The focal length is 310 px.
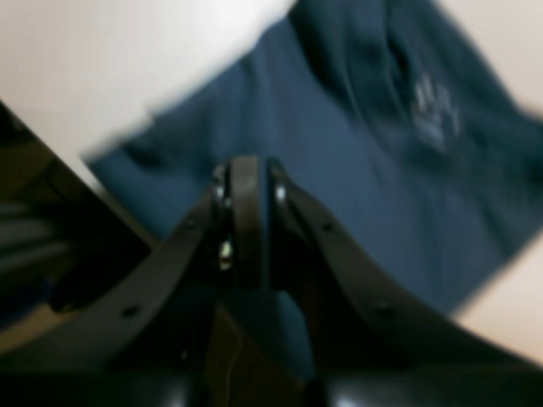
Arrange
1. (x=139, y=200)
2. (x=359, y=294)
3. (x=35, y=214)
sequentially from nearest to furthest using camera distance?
(x=359, y=294) → (x=139, y=200) → (x=35, y=214)

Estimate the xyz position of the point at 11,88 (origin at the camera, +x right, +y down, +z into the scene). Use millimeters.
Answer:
(-146, -65, 167)

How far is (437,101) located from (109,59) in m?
0.200

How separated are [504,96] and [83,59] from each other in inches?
10.49

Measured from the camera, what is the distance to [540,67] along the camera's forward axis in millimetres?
214

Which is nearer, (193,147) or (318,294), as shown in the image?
(318,294)

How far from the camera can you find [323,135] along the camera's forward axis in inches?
7.22

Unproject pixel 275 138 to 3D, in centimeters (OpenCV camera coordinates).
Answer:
(0.2, -3.7, 17.7)

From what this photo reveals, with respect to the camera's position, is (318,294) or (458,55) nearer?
(318,294)

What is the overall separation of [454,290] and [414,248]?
0.048 metres

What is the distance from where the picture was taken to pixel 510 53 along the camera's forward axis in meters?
0.210

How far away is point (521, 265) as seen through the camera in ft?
0.731

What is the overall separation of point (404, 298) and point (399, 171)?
146 mm

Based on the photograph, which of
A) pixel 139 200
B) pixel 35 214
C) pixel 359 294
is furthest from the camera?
pixel 35 214

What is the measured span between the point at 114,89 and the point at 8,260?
5.93 inches

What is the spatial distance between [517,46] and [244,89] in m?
0.186

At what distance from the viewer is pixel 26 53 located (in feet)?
0.550

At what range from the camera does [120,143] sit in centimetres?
17.5

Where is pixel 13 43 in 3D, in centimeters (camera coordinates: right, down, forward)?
(-14.4, -9.0, 16.6)

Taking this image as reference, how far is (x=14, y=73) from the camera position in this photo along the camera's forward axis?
0.167m

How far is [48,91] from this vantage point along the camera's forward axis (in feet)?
0.559

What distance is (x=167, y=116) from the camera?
0.178 m

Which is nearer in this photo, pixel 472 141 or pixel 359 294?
pixel 359 294
